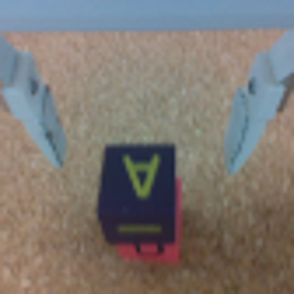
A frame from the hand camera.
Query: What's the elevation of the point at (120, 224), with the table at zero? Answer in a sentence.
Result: It's 6.0 centimeters up.
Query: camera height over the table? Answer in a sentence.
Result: It's 20.9 centimeters up.
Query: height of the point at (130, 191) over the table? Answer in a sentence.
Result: It's 7.0 centimeters up.
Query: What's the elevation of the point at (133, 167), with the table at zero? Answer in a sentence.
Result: Its height is 7.1 centimeters.
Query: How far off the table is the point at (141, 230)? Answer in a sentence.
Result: Its height is 5.4 centimeters.
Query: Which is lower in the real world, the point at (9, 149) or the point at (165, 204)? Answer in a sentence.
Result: It's the point at (9, 149).
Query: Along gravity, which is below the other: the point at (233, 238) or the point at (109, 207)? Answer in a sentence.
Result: The point at (233, 238) is lower.
